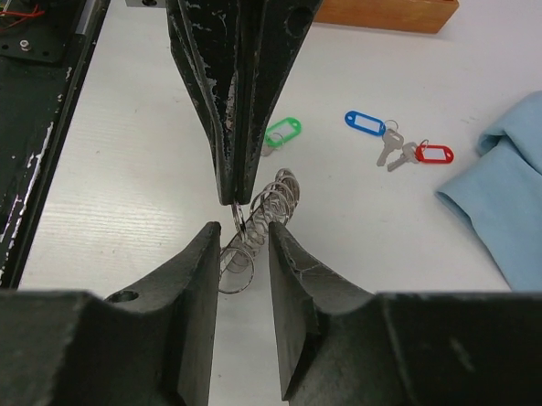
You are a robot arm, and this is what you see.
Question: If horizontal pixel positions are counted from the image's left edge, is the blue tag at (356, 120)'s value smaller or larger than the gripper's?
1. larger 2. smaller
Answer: 1.

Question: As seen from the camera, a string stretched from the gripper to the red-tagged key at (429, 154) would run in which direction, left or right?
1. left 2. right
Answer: 2.

